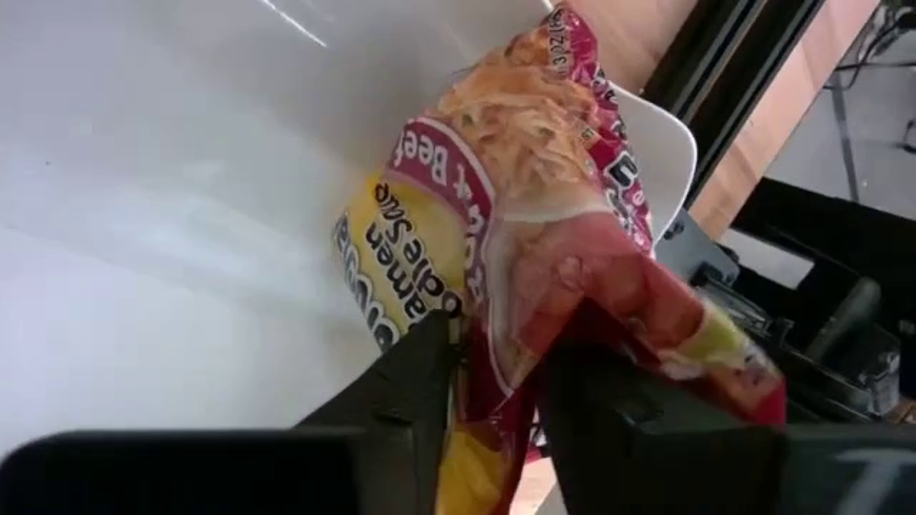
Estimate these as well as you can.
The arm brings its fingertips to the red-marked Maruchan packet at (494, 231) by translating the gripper 3 millimetres to the left, 27 millimetres up and 5 millimetres back.
